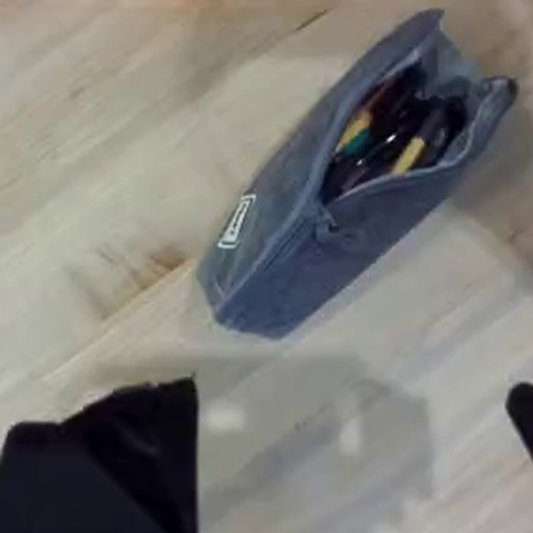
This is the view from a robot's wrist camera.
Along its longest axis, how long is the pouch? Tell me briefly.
Measured along its longest side, the pouch is about 24.0 centimetres.
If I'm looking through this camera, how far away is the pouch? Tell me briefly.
From where the picture was taken, the pouch is about 39.3 centimetres away.
